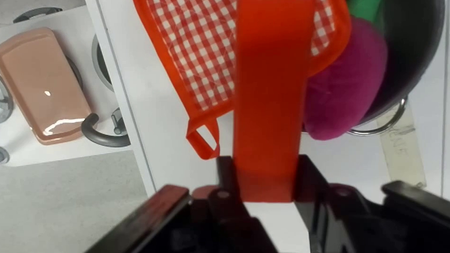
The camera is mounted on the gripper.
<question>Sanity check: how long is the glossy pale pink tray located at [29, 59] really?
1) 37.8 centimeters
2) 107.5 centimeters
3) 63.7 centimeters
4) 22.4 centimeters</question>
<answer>4)</answer>
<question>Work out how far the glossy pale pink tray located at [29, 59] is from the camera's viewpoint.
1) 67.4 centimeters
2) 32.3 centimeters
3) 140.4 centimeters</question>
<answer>1)</answer>
